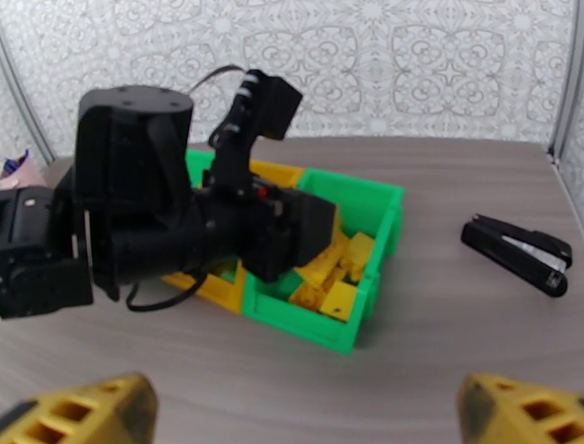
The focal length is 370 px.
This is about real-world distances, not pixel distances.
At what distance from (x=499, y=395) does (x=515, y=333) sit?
321 millimetres

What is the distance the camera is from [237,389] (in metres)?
0.340

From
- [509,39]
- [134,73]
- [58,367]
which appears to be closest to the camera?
[58,367]

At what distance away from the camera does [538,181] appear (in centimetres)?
46.5

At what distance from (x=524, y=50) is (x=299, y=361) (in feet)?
1.850

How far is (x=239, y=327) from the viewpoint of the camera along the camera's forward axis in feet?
1.287

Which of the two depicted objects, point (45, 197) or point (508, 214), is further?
point (508, 214)

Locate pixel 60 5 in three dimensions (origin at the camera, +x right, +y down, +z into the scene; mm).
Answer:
(-491, -446, 524)

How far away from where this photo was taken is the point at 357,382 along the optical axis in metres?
0.325

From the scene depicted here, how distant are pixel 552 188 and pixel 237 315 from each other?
48.9cm

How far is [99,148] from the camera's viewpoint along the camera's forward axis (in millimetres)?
162

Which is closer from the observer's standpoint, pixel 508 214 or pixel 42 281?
pixel 42 281

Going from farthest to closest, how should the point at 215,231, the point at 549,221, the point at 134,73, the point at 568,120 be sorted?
the point at 134,73, the point at 568,120, the point at 549,221, the point at 215,231

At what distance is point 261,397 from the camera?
33.0 cm

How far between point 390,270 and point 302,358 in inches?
5.67

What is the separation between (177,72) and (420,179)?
0.469 metres

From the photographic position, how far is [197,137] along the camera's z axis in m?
0.715

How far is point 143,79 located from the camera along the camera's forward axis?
636mm

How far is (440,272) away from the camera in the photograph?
39.4 cm

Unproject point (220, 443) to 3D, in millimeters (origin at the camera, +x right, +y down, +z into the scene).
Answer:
(-72, 214, 299)

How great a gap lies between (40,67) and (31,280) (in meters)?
0.781

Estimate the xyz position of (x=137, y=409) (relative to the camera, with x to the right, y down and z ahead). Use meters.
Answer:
(-0.042, 0.050, 0.082)
